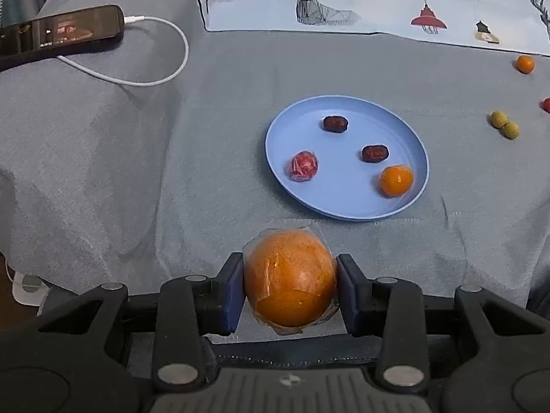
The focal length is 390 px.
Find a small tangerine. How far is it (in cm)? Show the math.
Position in the image: (396, 180)
Endpoints: (396, 165), (396, 196)
Apparent span = 196 - 165 = 31 px
Real span ≈ 3.6 cm
Distance = focal length * real span / apparent span = 390 * 3.6 / 31 = 45.3 cm
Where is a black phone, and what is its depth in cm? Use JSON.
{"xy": [52, 34], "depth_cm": 32.2}
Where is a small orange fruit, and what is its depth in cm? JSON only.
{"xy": [524, 64], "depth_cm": 63.8}
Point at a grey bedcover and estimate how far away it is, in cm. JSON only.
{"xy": [98, 154], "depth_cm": 28.6}
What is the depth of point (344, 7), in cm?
71.4
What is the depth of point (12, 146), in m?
0.246
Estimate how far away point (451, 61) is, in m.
0.646
